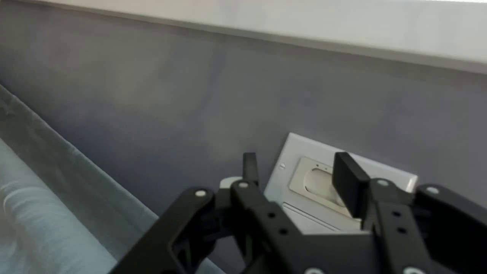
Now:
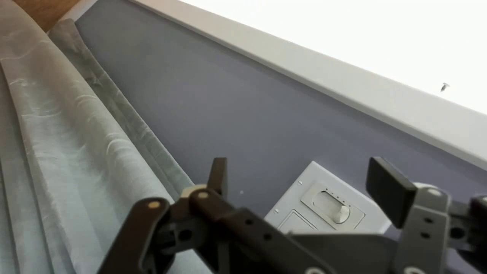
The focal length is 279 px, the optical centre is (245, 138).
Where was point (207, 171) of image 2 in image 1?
[166, 183]
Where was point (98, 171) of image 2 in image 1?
[6, 241]
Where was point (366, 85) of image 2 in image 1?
[330, 11]
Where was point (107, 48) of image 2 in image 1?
[13, 65]
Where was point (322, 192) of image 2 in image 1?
[313, 171]
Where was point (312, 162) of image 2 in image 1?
[291, 134]
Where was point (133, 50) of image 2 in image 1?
[42, 58]
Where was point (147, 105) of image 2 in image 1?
[75, 120]
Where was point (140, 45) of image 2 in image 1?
[49, 49]
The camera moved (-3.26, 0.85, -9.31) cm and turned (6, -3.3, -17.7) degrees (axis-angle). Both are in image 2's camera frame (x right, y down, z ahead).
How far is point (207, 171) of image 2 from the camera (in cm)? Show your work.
Same point in image 1: (166, 183)
Lens distortion: small
With the camera's turn undone = (166, 183) rotated by (-6, 3.3, 17.7) degrees = (167, 188)
Parallax in x = 167 - 207 = -40 px
Pixels from centre = 167 - 245 = -78 px
Depth = (focal length * move right - pixels from centre * move ahead) / parallax = (279 * (-3.26) - (-78) * (-9.31)) / (-40) = (-909.54 - 726.18) / (-40) = -1635.72 / (-40) = 40.9 cm
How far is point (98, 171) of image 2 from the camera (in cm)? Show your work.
Same point in image 1: (6, 241)
Lens distortion: small
With the camera's turn undone = (6, 241) rotated by (-6, 3.3, 17.7) degrees = (2, 194)
Parallax in x = 2 - 98 = -96 px
Pixels from centre = 2 - 245 = -243 px
Depth = (focal length * move right - pixels from centre * move ahead) / parallax = (279 * (-3.26) - (-243) * (-9.31)) / (-96) = (-909.54 - 2262.33) / (-96) = -3171.87 / (-96) = 33.0 cm
